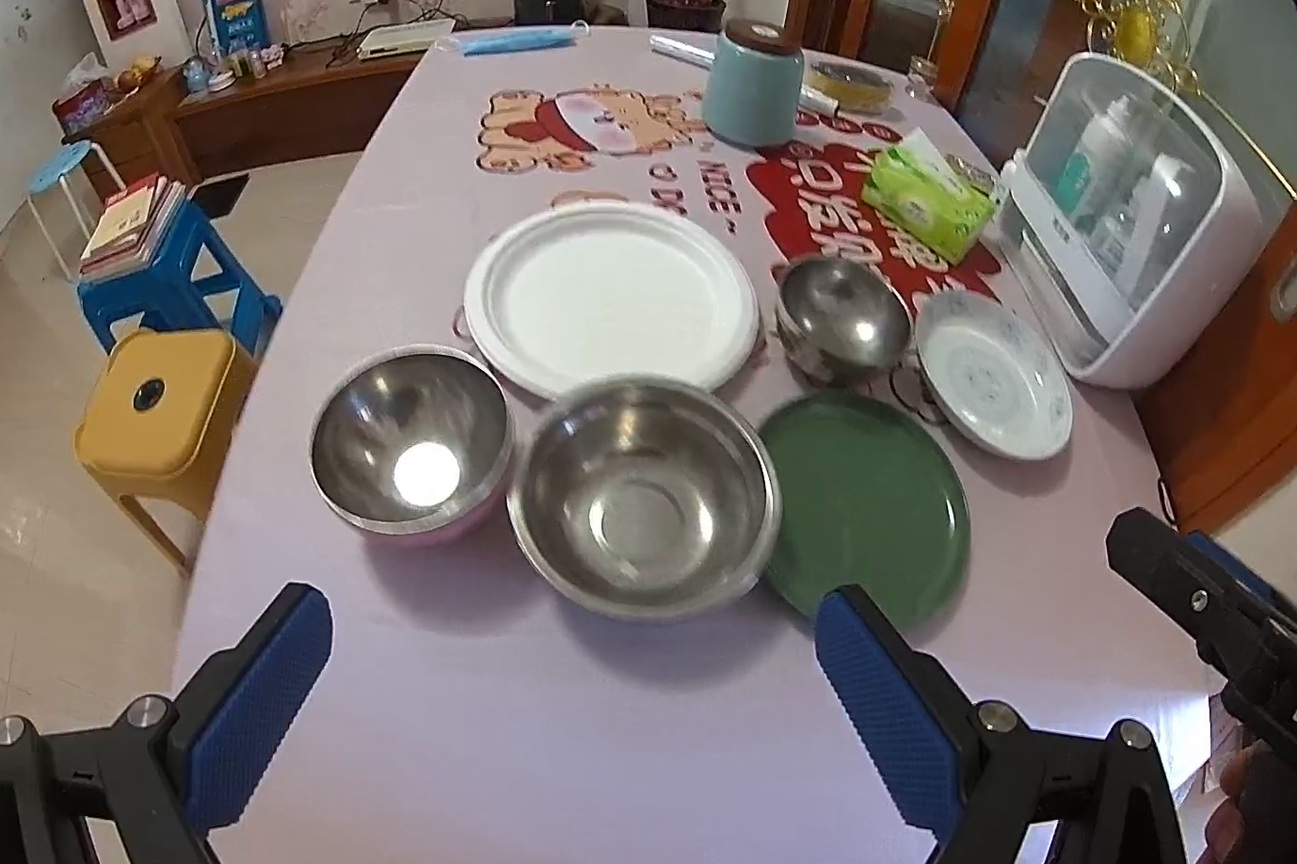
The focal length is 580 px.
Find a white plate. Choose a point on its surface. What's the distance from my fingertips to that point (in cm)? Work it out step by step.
Where the fingertips would meet: at (566, 577), depth ≈ 13.1 cm
White plate: at (610, 298), depth ≈ 46.3 cm
Ahead = object depth − fingertip depth = 46.3 − 13.1 = 33.2 cm
Right of the fingertips ≈ 3.5 cm
Down from the fingertips ≈ -13.9 cm
Total distance = √(ahead² + right² + down²) = √(33.2² + 3.5² + (-13.9)²) = 36.2 cm
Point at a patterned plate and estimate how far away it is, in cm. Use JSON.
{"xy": [993, 374], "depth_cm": 41.7}
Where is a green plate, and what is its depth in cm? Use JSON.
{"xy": [876, 508], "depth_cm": 35.5}
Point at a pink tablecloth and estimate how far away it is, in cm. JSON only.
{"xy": [571, 777], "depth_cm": 27.9}
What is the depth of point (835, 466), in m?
0.371
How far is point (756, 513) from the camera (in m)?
0.319
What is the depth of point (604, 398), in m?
0.358
